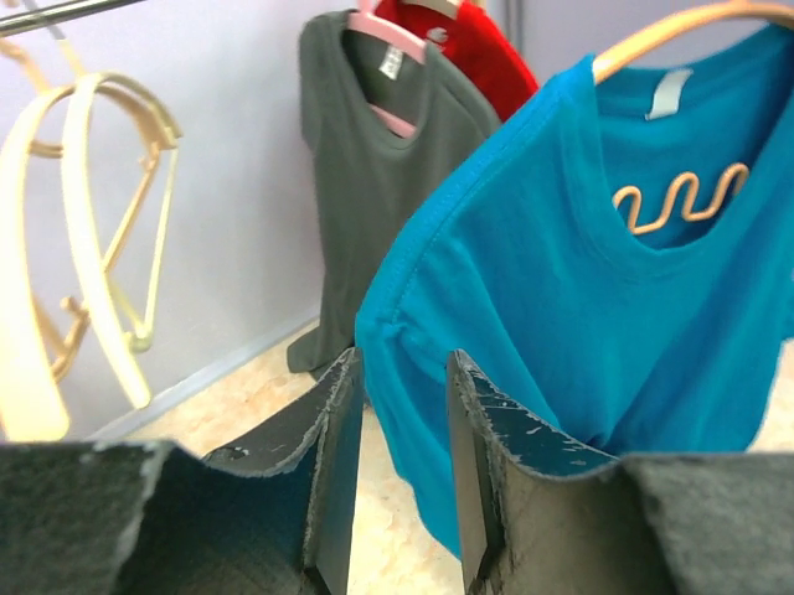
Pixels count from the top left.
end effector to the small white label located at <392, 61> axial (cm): 39.3
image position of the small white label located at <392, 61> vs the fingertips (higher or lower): higher
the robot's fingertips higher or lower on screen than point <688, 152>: lower
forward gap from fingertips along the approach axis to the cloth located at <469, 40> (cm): 39.8
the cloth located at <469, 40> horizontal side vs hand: right
